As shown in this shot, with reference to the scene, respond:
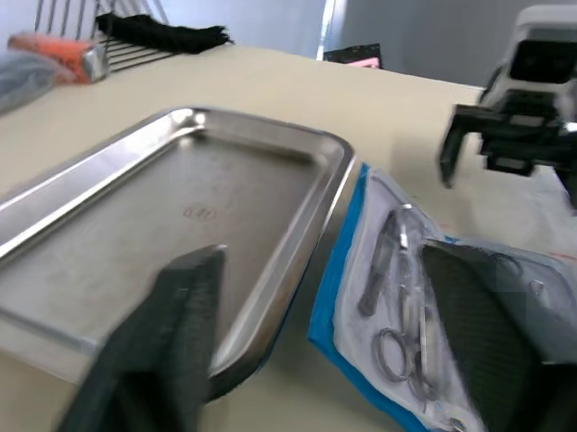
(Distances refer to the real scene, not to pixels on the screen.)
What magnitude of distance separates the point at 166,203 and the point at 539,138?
28.8 cm

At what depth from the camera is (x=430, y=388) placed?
17.5 centimetres

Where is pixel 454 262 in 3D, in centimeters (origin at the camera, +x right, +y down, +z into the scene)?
(3.7, 1.0, 8.2)

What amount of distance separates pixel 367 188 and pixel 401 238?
3.8cm

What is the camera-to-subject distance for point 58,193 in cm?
27.0

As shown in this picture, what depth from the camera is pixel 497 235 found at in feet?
0.966

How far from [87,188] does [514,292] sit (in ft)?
0.996

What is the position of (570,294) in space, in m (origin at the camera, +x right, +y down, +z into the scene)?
(0.190, 0.053, 0.242)

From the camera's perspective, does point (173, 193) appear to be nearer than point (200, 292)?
No

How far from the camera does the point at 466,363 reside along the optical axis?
0.242 feet

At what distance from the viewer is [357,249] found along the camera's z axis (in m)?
0.192

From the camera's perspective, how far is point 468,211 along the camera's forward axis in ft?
1.045

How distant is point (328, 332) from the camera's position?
149 millimetres

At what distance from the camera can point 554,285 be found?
0.813 feet

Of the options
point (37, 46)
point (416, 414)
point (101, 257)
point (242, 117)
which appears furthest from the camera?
point (37, 46)

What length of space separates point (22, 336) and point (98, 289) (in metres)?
0.050

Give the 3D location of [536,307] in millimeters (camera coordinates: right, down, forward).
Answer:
(43, 16, 62)

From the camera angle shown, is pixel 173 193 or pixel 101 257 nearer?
pixel 101 257

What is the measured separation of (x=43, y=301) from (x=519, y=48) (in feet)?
1.113

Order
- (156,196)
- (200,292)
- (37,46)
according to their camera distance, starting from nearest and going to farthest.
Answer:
(200,292)
(156,196)
(37,46)

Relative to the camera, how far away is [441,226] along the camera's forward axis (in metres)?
0.298

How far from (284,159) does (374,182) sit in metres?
0.141

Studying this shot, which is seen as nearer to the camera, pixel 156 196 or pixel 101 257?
pixel 101 257
